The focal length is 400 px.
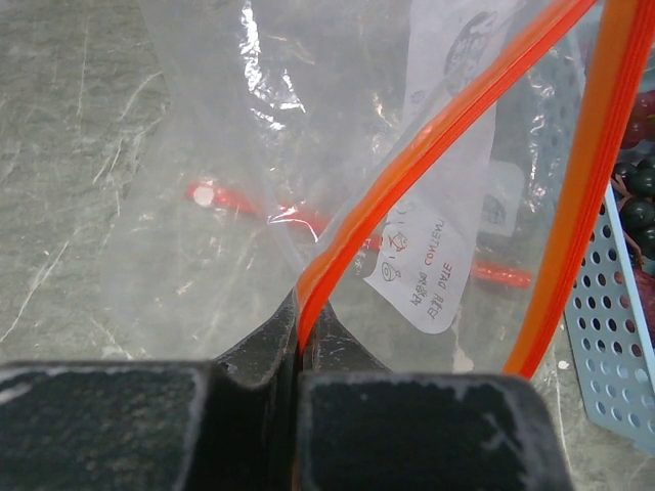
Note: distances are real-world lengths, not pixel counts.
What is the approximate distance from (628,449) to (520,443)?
0.367 m

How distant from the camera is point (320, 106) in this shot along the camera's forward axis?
1.081ft

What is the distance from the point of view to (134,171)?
0.314m

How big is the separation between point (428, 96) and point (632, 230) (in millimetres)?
178

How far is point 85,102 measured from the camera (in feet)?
1.053

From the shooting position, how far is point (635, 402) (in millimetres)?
247

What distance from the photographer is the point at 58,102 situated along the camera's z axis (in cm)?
32.0

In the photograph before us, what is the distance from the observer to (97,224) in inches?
12.05

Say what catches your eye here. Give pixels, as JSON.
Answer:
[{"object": "strip", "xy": [430, 144]}, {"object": "white label", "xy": [439, 235]}]

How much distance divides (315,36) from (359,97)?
2.60 inches

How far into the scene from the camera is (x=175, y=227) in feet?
1.012

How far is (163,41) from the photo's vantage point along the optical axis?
1.092ft

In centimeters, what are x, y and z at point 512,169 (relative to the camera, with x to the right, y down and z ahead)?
(14.6, -6.2, 31.3)

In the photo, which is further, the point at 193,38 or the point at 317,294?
the point at 193,38

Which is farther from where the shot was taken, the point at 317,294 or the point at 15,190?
the point at 15,190

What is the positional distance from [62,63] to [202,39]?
0.115m

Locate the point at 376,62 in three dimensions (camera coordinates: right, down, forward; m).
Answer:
(0.042, -0.155, 0.333)

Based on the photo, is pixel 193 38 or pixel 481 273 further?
pixel 193 38
